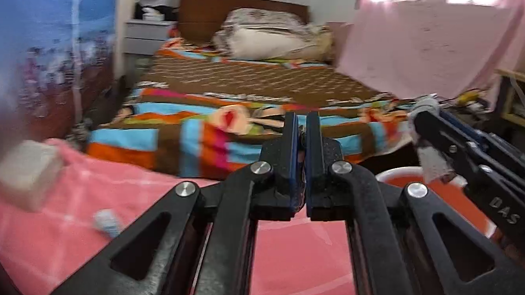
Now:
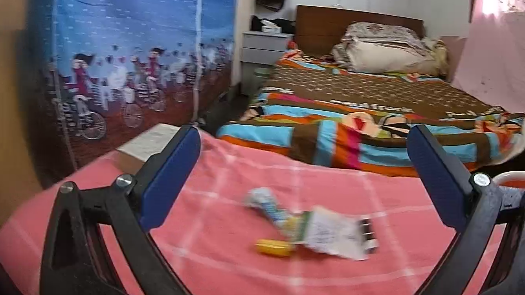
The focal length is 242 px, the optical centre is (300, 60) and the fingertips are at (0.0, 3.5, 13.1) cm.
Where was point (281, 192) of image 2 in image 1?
[129, 211]
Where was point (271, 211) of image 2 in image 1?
[114, 235]
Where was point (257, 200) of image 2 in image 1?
[101, 224]
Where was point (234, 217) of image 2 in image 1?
[87, 241]
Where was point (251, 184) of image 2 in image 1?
[101, 203]
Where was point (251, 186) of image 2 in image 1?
[100, 206]
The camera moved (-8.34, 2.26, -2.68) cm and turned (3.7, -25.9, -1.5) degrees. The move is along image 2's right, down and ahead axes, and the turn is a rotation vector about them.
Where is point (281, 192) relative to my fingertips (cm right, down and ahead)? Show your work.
In image 1: (129, 211)
Lens distortion: too large to triangulate
Depth ≈ 28.0 cm
Right of the camera ≈ -2.4 cm
Down from the camera ≈ 17.2 cm
From the fingertips = (right, down, depth) - fingertips = (-2.4, 17.2, 28.0) - (0.0, 3.5, 13.1) = (-2.4, 13.7, 14.9) cm
Would closing now pinch that exact spot? no
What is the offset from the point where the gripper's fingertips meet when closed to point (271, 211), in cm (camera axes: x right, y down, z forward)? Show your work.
In image 1: (114, 235)
Lens distortion: too large to triangulate
Depth ≈ 22.5 cm
Right of the camera ≈ -3.1 cm
Down from the camera ≈ 16.4 cm
From the fingertips = (right, down, depth) - fingertips = (-3.1, 16.4, 22.5) - (0.0, 3.5, 13.1) = (-3.1, 12.9, 9.4) cm
Would closing now pinch that exact spot? no
